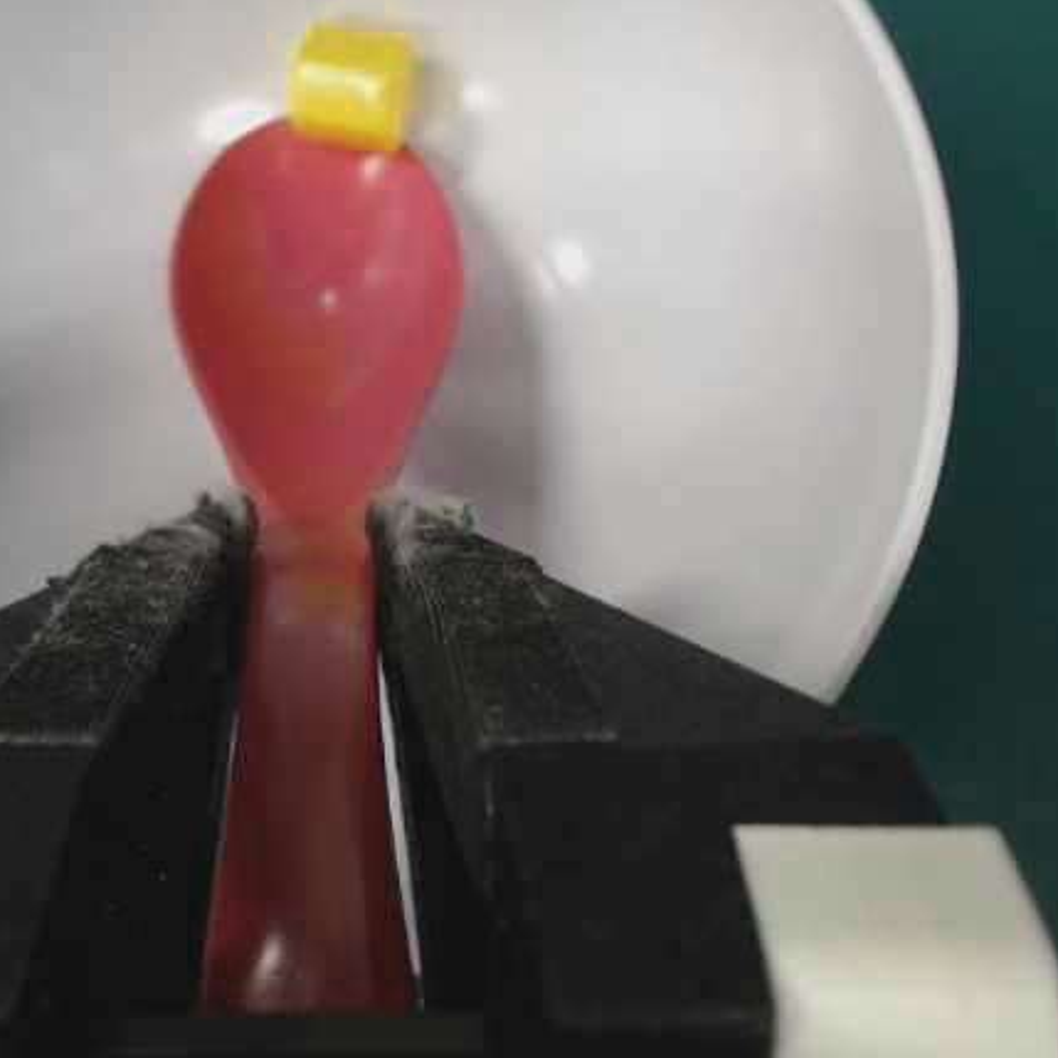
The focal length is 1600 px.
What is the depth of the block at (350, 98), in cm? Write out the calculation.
Real size ≈ 1.6 cm
Edges: (340, 144), (368, 26)
Apparent size = √((368 - 340)² + (144 - 26)²) = 121 px
Depth = focal length × real size / apparent size = 1600 × 1.6 / 121 = 21.2 cm
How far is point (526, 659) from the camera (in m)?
0.10
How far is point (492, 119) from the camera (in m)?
0.22
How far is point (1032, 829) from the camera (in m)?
0.21
